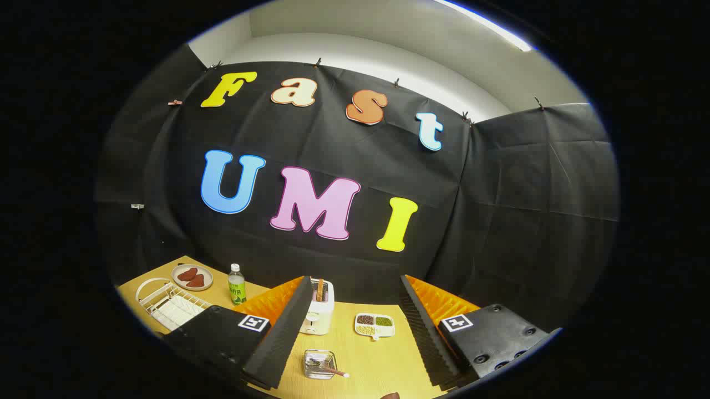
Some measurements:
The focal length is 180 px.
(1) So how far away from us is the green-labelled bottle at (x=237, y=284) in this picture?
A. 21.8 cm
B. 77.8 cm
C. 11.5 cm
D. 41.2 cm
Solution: D. 41.2 cm
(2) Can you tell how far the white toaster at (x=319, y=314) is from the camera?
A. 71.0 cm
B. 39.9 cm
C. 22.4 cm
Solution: B. 39.9 cm
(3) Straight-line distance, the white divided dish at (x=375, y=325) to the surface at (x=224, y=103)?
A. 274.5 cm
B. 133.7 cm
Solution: B. 133.7 cm
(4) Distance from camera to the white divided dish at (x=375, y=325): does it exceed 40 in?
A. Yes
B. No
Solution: B. No
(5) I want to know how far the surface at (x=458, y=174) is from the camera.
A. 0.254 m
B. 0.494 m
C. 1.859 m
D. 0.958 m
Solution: D. 0.958 m
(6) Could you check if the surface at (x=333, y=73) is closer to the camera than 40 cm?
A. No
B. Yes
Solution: A. No
